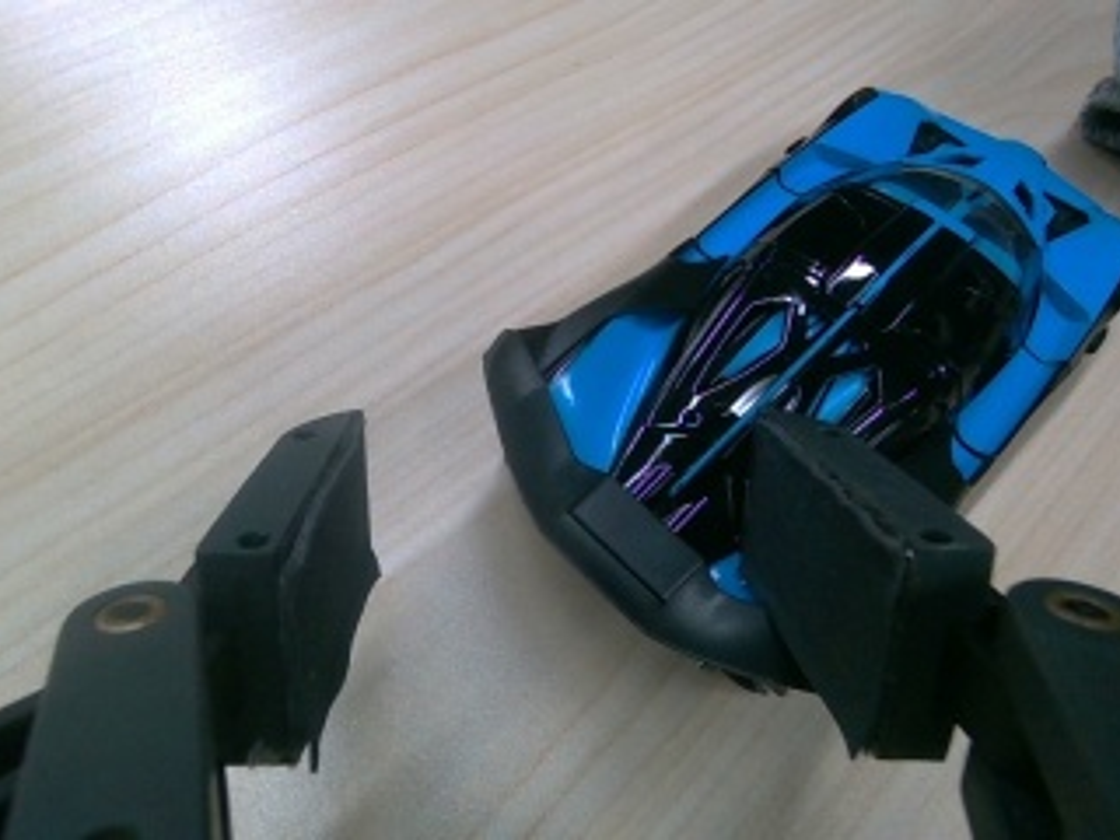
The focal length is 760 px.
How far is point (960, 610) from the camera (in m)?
0.067
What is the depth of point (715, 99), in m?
0.199
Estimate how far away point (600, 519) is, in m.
0.111
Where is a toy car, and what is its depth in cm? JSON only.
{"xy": [897, 292], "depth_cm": 12.6}
